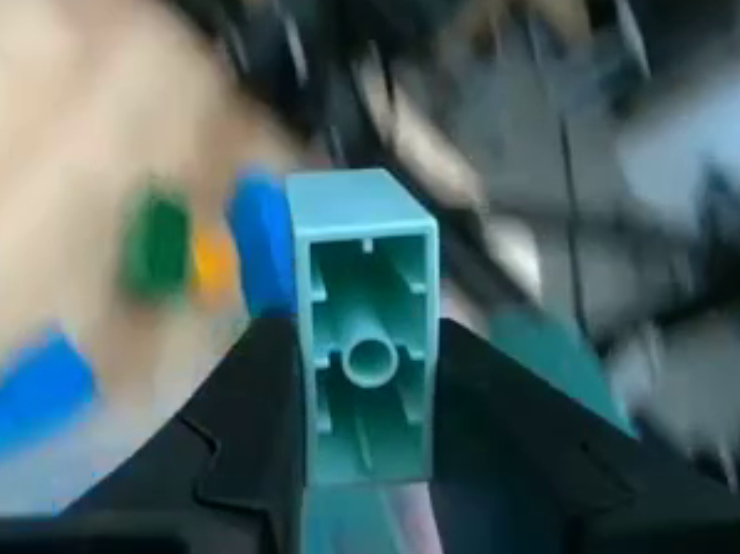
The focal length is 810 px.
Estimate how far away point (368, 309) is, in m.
0.098
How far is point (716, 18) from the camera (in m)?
2.776
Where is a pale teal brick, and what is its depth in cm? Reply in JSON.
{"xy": [368, 329], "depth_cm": 9.3}
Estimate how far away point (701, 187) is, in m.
4.053
